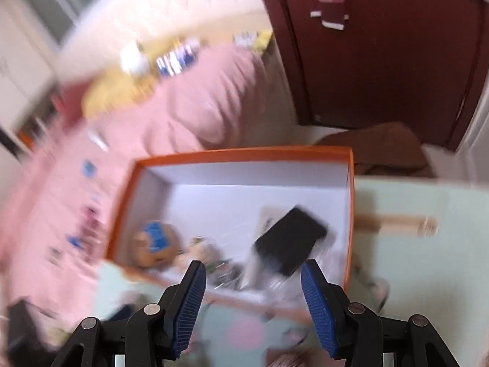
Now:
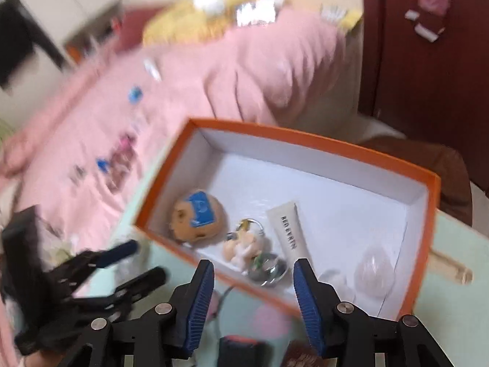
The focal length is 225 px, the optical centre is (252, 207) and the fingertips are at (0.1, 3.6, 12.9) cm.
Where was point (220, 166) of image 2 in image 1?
[171, 198]
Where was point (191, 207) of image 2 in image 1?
[148, 236]
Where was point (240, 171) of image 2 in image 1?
[189, 197]
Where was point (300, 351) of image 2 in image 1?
[279, 353]
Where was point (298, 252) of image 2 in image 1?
[252, 254]
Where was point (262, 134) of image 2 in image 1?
[198, 160]
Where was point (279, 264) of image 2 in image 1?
[235, 268]
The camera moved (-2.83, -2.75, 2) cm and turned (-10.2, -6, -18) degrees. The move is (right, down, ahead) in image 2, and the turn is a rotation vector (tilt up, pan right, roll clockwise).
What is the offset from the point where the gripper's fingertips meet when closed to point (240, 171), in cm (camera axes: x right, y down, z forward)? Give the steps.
Same point in image 1: (189, 197)
Lens distortion: too large to triangulate
Depth by eye ≈ 24.4 cm
Right of the camera = (x − centre x) × depth ÷ focal length = (240 − 252) × 24.4 ÷ 225 = -1.3 cm
Down from the camera = (y − centre y) × depth ÷ focal length = (171 − 207) × 24.4 ÷ 225 = -3.9 cm
Offset = (right, down, depth) − fingertips = (-1.3, -3.9, 24.4) − (0.1, 3.6, 12.9) = (-1.4, -7.5, 11.5) cm
Between the fingers? no
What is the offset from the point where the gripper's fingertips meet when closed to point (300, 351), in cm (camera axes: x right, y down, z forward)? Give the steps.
Same point in image 1: (279, 353)
Lens distortion: too large to triangulate
Depth by eye ≈ 15.5 cm
Right of the camera ≈ 4.0 cm
Down from the camera ≈ 11.8 cm
Offset = (right, down, depth) − fingertips = (4.0, 11.8, 15.5) − (0.1, 3.6, 12.9) = (3.9, 8.2, 2.6) cm
Between the fingers? no
